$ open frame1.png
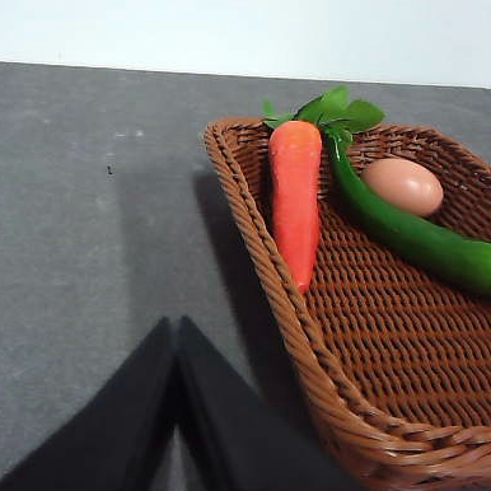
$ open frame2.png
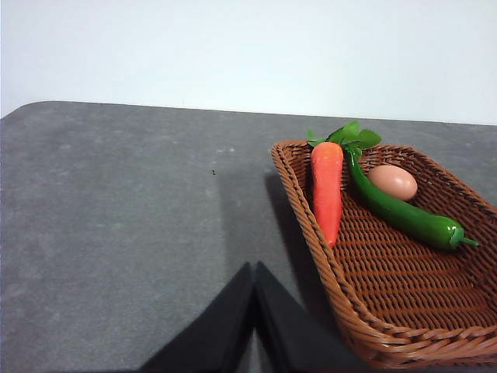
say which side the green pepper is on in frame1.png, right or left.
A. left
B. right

B.

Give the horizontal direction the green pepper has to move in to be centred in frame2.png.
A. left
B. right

A.

